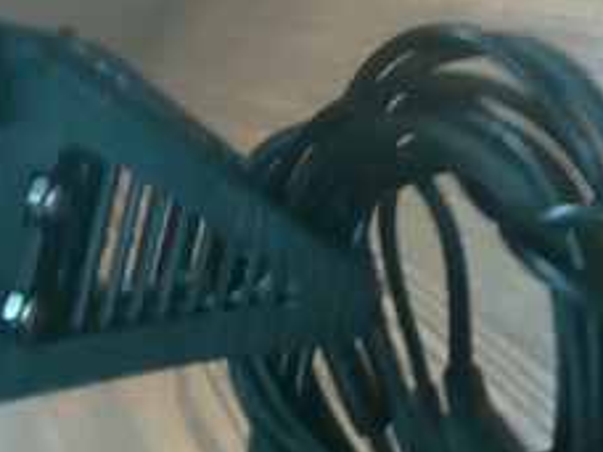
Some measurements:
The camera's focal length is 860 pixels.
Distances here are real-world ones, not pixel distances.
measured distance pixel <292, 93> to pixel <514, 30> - 17.9 centimetres
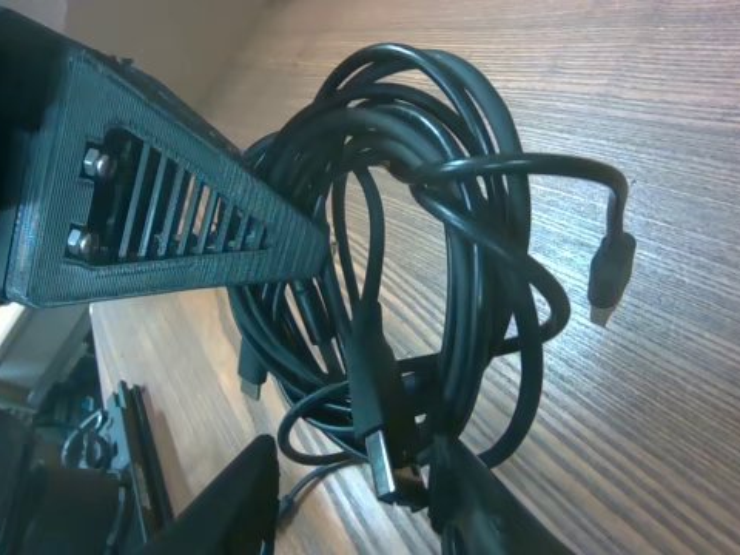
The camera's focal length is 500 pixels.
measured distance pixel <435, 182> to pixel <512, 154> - 1.6 centimetres
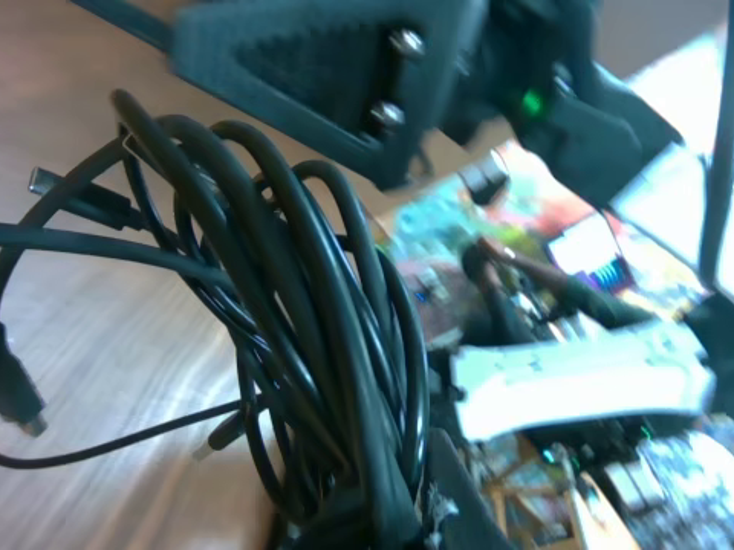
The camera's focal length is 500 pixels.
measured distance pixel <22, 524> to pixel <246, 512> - 15.9 centimetres
